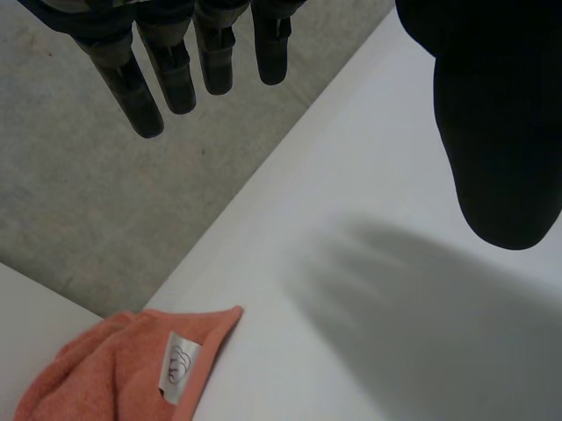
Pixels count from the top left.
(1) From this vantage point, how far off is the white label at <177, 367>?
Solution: Around 296 mm.
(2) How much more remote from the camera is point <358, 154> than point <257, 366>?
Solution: Around 102 mm.
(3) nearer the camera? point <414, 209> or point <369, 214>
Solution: Point <414, 209>.
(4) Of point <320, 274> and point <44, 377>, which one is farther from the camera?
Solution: Point <44, 377>.
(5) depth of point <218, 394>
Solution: Around 274 mm.
